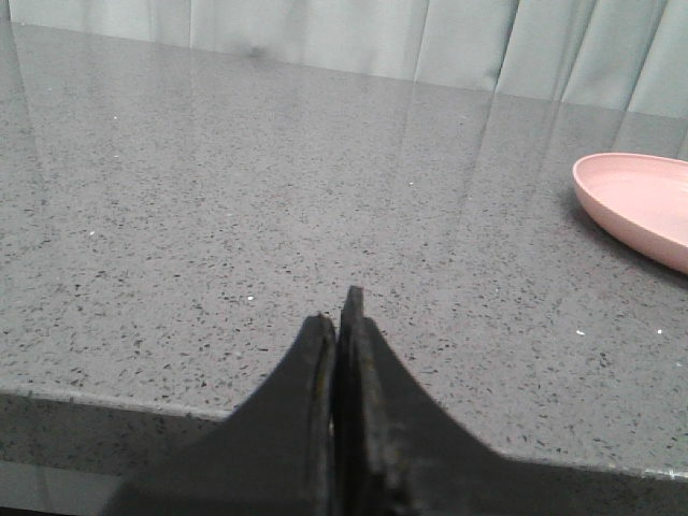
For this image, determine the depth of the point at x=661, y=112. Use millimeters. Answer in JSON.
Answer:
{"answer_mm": 760}
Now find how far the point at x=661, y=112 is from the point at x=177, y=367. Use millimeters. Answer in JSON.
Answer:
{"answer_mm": 793}
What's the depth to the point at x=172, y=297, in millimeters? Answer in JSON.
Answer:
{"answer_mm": 240}
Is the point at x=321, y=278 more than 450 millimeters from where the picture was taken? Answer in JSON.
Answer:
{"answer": false}
